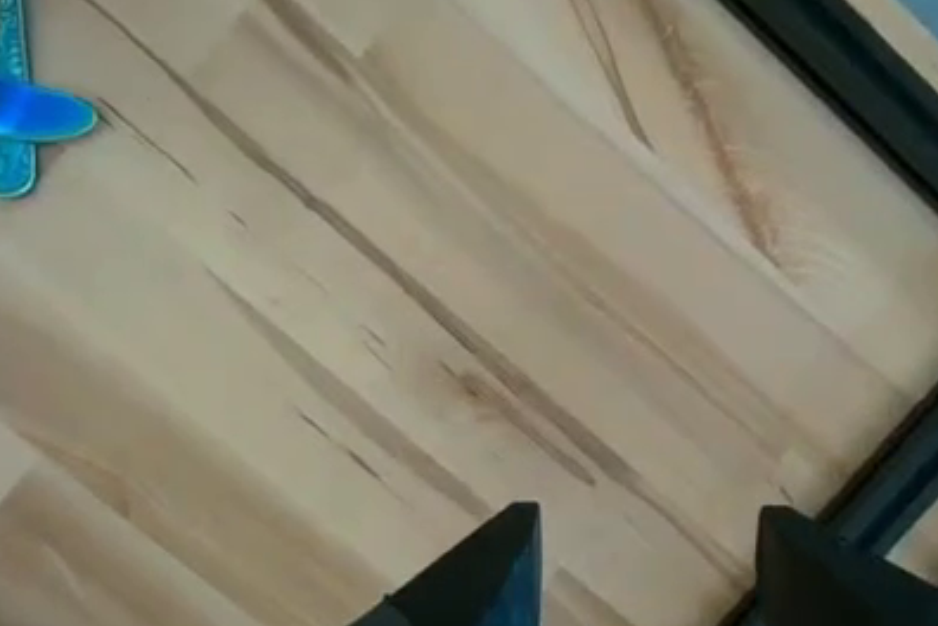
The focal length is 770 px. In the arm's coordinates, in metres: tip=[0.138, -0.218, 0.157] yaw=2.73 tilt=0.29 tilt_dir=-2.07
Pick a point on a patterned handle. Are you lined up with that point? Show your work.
Patterned handle: pixel (3, 157)
Going straight down, the gripper lands at: (600, 423)
Gap right in the picture ≈ -0.200 m
Gap up in the picture ≈ 0.091 m
Picture right, in the arm's axes = (cos(yaw), sin(yaw)) = (cos(2.73), sin(2.73)) = (-0.916, 0.400)
Picture up, in the arm's axes = (-sin(yaw), cos(yaw)) = (-0.400, -0.916)
Move = gap right * picture right + gap up * picture up = -0.200 * (-0.916, 0.400) + 0.091 * (-0.400, -0.916) = (0.147, -0.163) m
New position = tip + move = (0.138, -0.218) + (0.147, -0.163) = (0.285, -0.381) m
Distance to move = sqrt(0.147^2 + (-0.163)^2) = 0.219 m
Lined up (within 0.02 m)? 0.219 >= 0.02, so no
